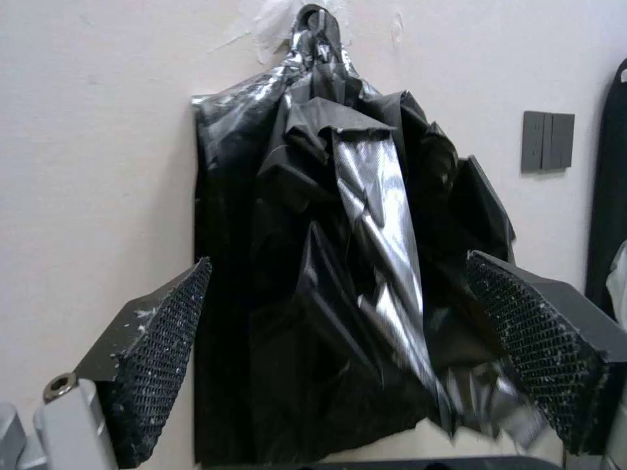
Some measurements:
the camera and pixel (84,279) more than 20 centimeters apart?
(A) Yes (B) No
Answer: (A)
